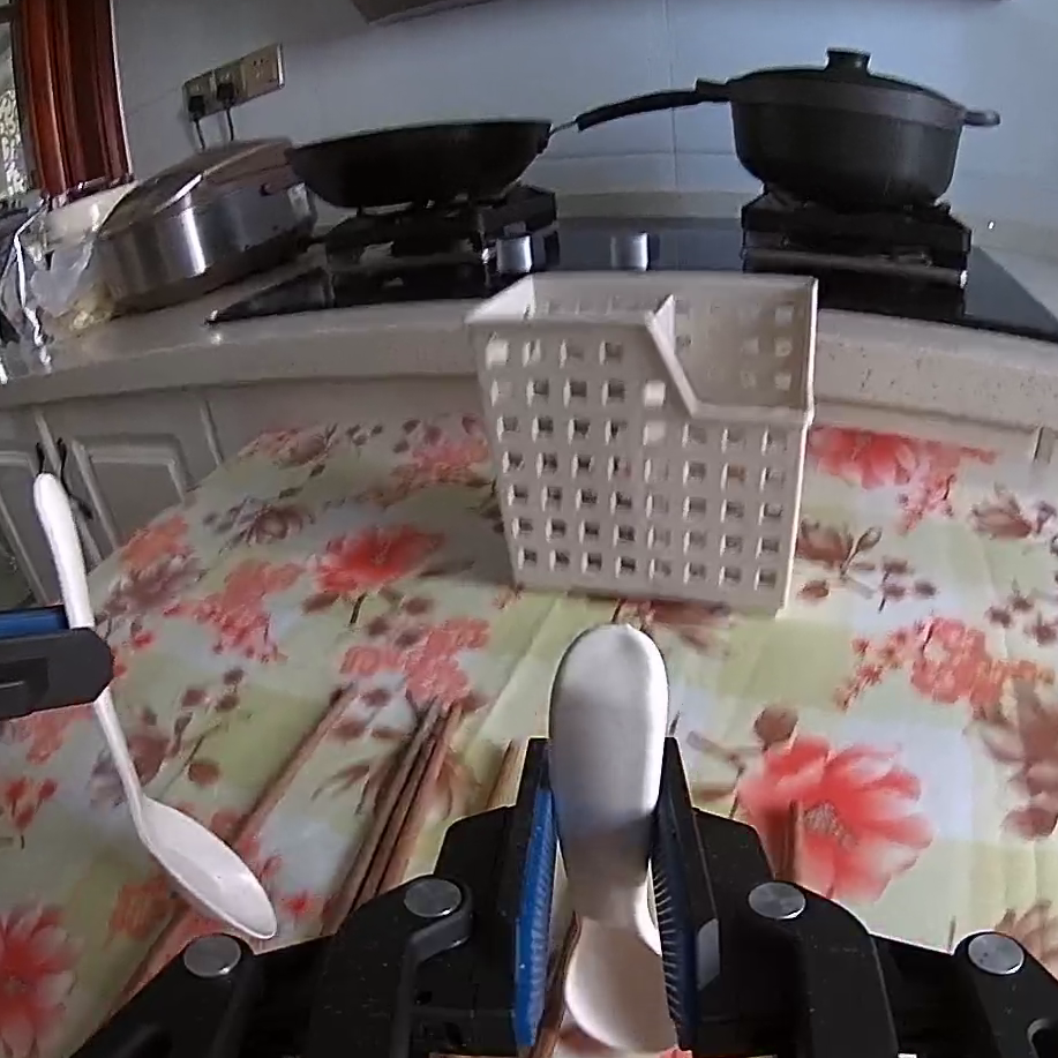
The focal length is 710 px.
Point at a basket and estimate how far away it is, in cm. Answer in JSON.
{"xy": [651, 403], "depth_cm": 29.1}
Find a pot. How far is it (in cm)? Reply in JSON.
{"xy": [234, 210], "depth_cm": 81.2}
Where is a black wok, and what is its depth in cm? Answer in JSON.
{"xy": [843, 137], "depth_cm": 48.9}
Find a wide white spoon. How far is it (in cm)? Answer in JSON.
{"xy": [209, 872], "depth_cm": 18.6}
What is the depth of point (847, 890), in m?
0.222
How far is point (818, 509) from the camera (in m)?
0.424
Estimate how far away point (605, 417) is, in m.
0.300
